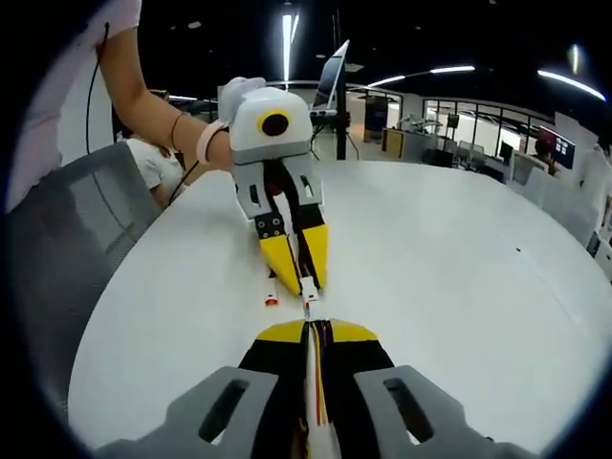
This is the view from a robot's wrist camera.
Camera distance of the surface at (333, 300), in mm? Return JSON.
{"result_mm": 160}

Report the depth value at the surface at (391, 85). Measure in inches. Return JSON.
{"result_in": 182.6}

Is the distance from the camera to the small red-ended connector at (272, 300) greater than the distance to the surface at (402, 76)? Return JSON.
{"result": false}

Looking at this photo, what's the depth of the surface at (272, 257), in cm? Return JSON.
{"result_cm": 16.5}

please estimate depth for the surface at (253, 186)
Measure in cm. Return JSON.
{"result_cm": 17.6}

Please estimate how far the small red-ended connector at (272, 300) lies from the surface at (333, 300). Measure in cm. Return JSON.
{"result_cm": 5.1}

